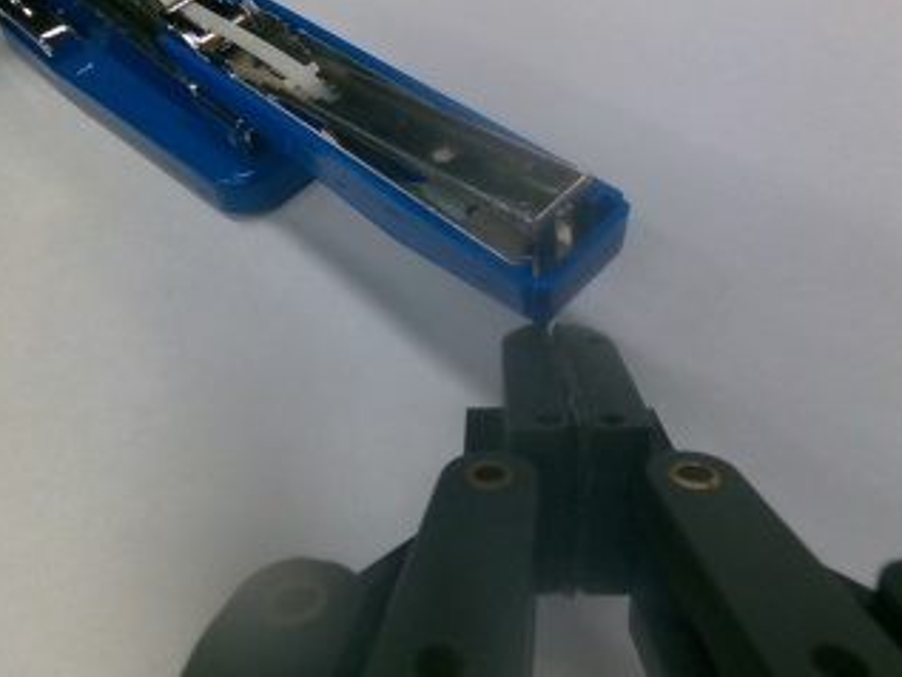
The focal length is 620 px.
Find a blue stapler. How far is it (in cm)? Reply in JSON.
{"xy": [257, 103], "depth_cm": 12.6}
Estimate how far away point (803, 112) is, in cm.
16.1
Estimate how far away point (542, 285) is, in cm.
9.7
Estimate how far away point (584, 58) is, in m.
0.177
